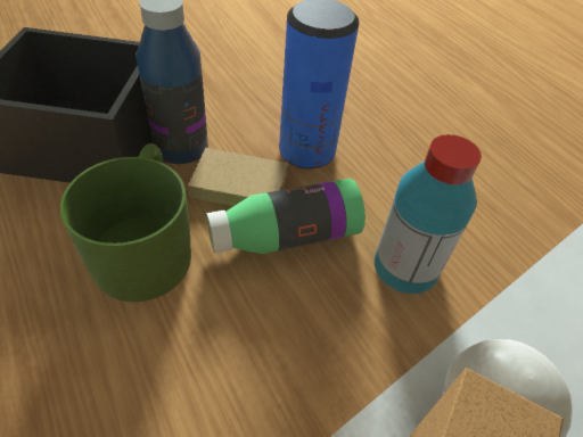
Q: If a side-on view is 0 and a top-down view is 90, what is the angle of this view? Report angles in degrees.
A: 49
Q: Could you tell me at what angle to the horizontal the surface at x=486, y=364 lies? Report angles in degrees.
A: 37
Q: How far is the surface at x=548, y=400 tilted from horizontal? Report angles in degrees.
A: 23
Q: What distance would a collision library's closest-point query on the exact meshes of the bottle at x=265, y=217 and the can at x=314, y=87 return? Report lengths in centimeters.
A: 4
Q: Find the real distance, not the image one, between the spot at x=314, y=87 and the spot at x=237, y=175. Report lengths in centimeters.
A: 10
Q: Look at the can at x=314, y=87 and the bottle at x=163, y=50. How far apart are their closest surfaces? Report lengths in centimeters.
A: 7
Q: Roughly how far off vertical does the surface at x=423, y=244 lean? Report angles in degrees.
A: 0
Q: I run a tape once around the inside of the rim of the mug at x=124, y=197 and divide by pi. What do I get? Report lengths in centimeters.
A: 7
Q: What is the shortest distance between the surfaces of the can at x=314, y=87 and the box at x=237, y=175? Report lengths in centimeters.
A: 1
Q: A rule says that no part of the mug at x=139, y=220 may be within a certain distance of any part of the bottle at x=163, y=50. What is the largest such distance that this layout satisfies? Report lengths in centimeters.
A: 3
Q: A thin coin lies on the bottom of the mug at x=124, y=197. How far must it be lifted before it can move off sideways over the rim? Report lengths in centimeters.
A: 6
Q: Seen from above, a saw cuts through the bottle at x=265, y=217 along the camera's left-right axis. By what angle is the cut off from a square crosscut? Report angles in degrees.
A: 69
